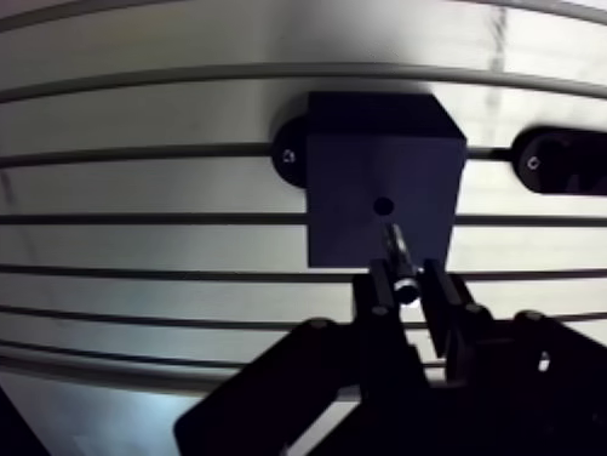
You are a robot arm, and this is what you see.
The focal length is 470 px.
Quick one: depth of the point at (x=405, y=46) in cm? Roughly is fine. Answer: 25
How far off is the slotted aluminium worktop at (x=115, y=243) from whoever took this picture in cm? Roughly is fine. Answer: 33
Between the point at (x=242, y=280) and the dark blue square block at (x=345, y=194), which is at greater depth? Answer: point at (x=242, y=280)
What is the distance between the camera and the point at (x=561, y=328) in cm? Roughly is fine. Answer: 12
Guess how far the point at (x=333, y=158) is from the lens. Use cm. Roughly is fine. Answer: 21
